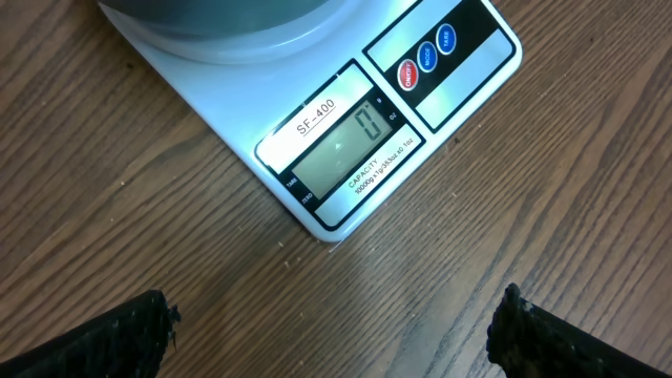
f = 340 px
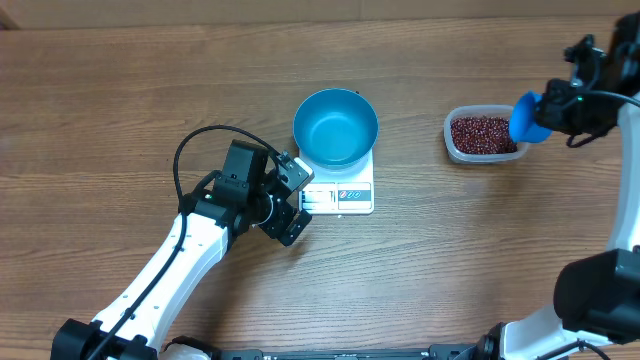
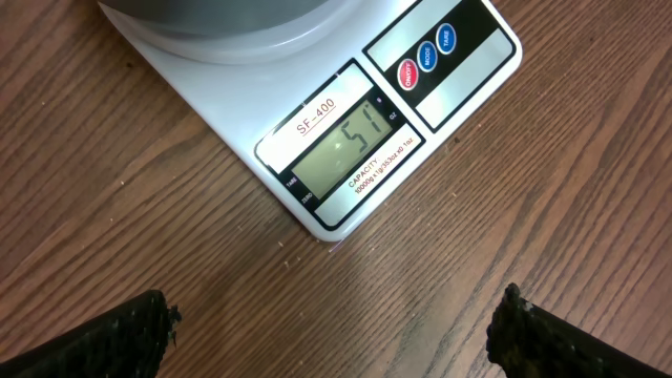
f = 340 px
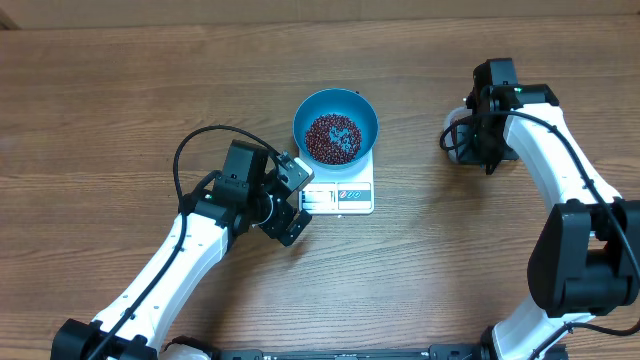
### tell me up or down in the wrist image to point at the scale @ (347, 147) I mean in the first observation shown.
Shift up, then it points at the scale @ (347, 147).

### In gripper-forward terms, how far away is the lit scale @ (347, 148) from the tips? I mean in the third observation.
The lit scale @ (347, 148): 8.7 centimetres.

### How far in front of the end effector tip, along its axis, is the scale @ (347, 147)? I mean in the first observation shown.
8.8 centimetres in the pointing direction.

